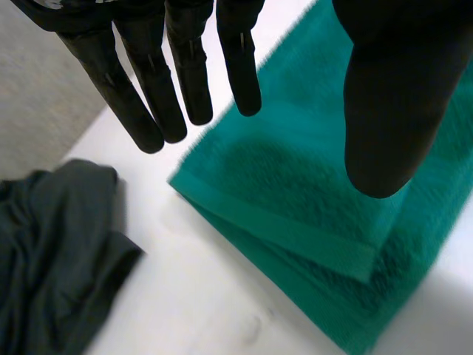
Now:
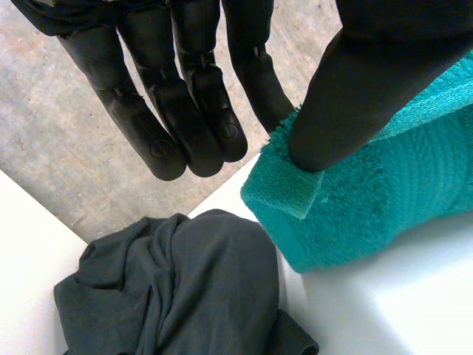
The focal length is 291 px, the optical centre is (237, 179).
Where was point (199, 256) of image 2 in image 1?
[49, 205]
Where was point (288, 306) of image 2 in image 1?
[128, 226]
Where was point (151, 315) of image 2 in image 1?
[18, 267]
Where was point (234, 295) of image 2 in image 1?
[79, 229]
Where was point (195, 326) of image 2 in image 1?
[59, 263]
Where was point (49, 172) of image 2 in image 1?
out of view
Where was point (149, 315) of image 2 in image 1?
[16, 267]
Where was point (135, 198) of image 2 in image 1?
out of view
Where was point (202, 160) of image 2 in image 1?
moved
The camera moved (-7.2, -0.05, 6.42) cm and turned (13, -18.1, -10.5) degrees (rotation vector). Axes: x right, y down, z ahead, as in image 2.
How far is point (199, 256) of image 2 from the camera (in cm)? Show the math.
In image 1: (49, 205)
Lens distortion: small
With the camera's turn undone = (49, 205) rotated by (-13, 18.1, 10.5) degrees = (149, 242)
Disparity in x = 149 - 199 = -50 px
Pixels from centre = 149 - 237 = -88 px
Depth = (focal length × move right - pixels from centre × move ahead) / disparity = (291 × (-7.2) - (-88) × 6.42) / (-50) = (-2095.2 - (-564.96)) / (-50) = -1530.24 / (-50) = 30.6 cm
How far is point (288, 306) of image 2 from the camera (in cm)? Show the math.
In image 1: (128, 226)
Lens distortion: small
With the camera's turn undone = (128, 226) rotated by (-13, 18.1, 10.5) degrees = (209, 279)
Disparity in x = 209 - 288 = -79 px
Pixels from centre = 209 - 237 = -28 px
Depth = (focal length × move right - pixels from centre × move ahead) / disparity = (291 × (-7.2) - (-28) × 6.42) / (-79) = (-2095.2 - (-179.76)) / (-79) = -1915.44 / (-79) = 24.2 cm
